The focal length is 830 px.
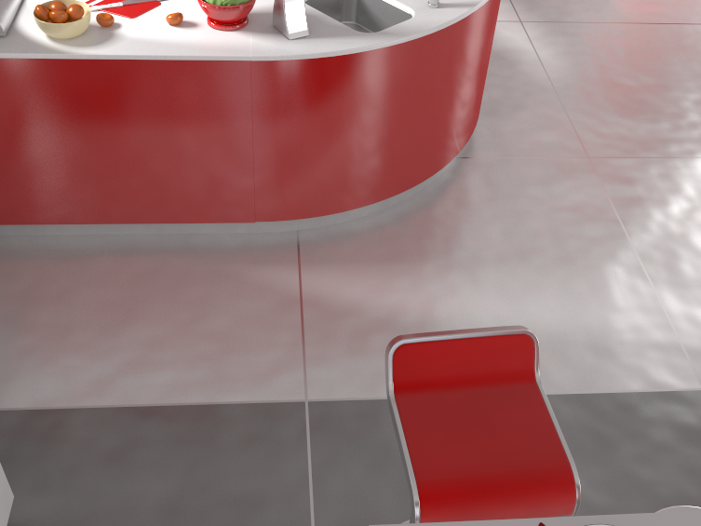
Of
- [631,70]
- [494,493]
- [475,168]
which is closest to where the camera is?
[494,493]

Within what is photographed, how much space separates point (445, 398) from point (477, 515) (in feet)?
0.99

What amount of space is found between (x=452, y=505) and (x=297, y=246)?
188cm

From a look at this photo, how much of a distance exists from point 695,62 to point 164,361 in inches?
148

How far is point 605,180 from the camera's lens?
4080mm

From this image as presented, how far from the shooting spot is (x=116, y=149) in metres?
3.24

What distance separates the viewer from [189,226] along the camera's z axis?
358 centimetres

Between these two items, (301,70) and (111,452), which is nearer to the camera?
(111,452)

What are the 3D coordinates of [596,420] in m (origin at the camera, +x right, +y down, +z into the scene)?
(0.89, 0.57, 2.98)

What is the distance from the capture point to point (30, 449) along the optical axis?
2755 mm

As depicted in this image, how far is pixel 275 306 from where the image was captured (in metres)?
3.31

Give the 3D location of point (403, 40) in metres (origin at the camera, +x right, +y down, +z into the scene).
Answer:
(0.20, -0.86, 3.19)

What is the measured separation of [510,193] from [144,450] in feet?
6.92

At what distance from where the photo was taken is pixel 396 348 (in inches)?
81.0

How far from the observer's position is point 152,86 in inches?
121

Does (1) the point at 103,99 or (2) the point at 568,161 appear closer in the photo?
(1) the point at 103,99

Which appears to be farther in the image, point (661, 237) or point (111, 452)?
point (661, 237)

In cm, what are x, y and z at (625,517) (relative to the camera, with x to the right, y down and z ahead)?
(52, 48, 156)

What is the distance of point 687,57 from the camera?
5081 mm

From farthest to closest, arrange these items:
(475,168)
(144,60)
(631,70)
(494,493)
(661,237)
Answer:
1. (631,70)
2. (475,168)
3. (661,237)
4. (144,60)
5. (494,493)

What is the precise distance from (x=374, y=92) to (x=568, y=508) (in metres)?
1.88

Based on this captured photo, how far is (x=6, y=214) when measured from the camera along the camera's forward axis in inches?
134

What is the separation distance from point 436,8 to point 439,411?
1.95 m
